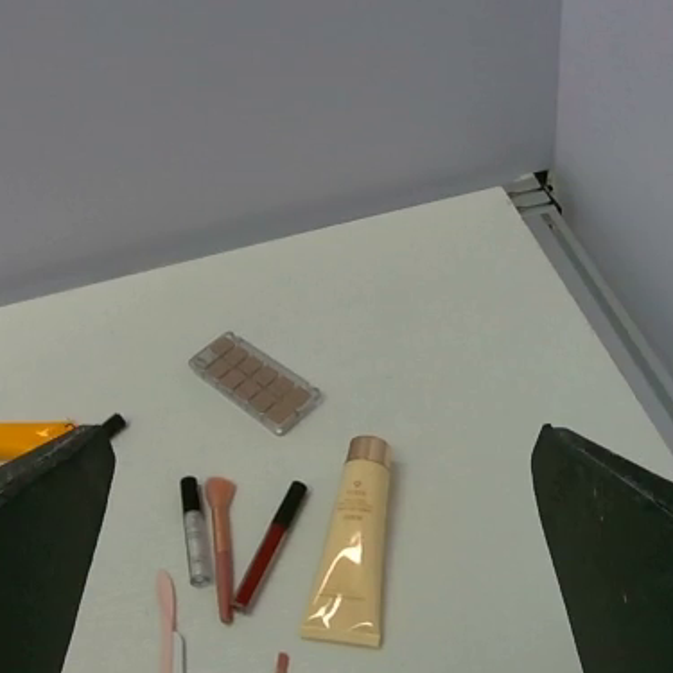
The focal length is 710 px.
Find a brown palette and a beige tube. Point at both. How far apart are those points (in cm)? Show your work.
Brown palette: pixel (270, 390), depth ~ 60.4 cm
Beige tube: pixel (345, 612), depth ~ 44.9 cm
Gap in the image plane ~ 14.4 cm
Depth gap = 60.4 - 44.9 = 15.5 cm
Total distance = sqrt(gap in the image plane**2 + depth gap**2) = sqrt(14.4**2 + 15.5**2) = 21.2 cm
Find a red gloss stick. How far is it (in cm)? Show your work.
Location: (297, 492)
Opposite edges: (238, 609), (301, 482)
Span in pixels = sqrt((301 - 238)**2 + (609 - 482)**2) = 142 px
Real span ~ 10.1 cm
Depth = focal length * real span / span in pixels = 710 * 10.1 / 142 = 50.5 cm
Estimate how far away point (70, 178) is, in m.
0.728
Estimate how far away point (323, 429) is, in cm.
57.5
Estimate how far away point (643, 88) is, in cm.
55.7
